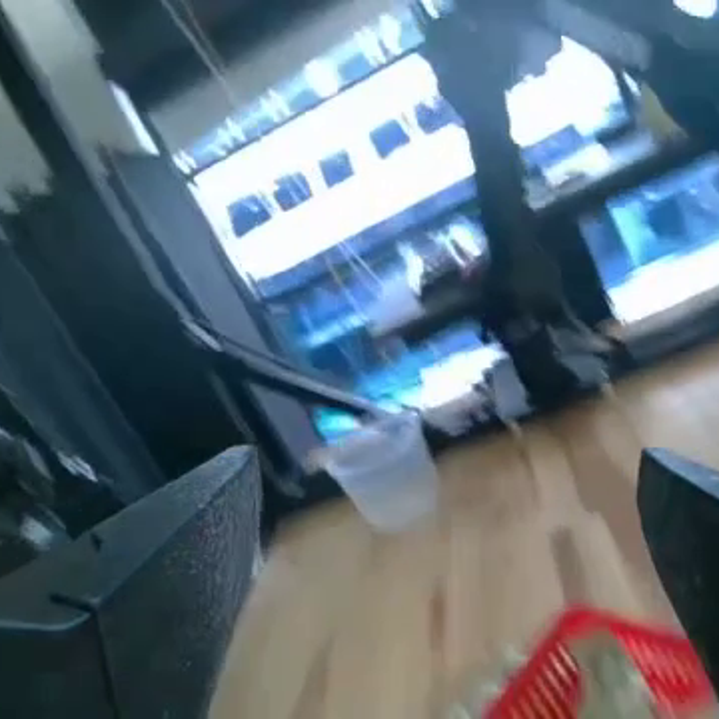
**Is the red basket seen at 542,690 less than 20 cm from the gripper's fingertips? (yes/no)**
No

